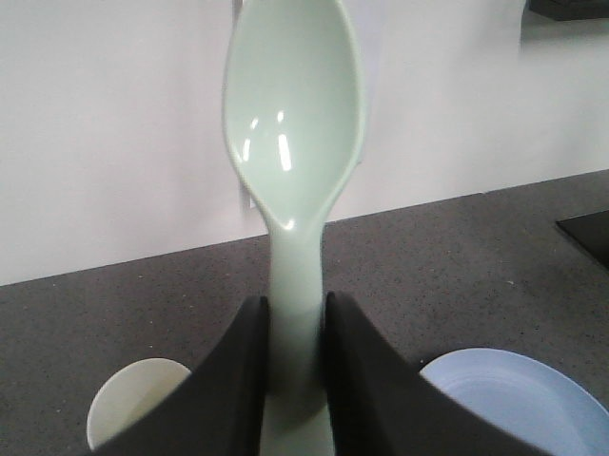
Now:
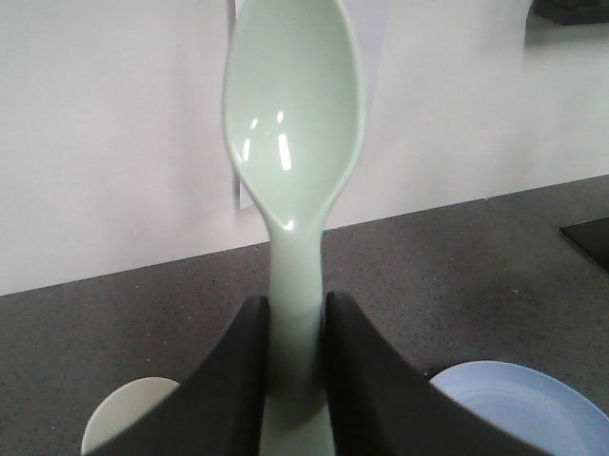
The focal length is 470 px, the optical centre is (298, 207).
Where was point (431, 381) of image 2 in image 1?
[426, 368]
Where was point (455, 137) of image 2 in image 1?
[452, 131]
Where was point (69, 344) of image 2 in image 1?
[74, 331]
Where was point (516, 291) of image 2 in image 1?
[511, 282]
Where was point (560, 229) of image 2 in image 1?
[556, 223]
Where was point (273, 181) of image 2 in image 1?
moved
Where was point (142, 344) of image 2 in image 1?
[145, 331]
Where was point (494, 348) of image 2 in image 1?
[489, 336]
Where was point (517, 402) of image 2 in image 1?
[510, 388]
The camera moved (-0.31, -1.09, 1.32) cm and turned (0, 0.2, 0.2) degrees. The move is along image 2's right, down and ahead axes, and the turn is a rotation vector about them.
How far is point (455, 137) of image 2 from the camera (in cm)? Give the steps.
In image 1: (452, 131)
Lens distortion: small
With the camera's turn undone = (452, 131) rotated by (0, -0.2, -0.2) degrees = (450, 131)
Disparity in y = 131 - 137 = -6 px, too small to triangulate
Depth ≈ 70.4 cm
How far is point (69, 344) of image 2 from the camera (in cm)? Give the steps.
In image 1: (74, 331)
Lens distortion: small
With the camera's turn undone = (74, 331) rotated by (0, -0.2, -0.2) degrees = (72, 332)
Disparity in y = 332 - 344 = -12 px
Pixels from centre = 332 - 207 = 125 px
Depth = (focal length × move down - pixels from centre × move ahead) / disparity = (470 × (-1.09) - 125 × 1.32) / (-12) = (-512.3 - 165) / (-12) = -677.3 / (-12) = 56.4 cm
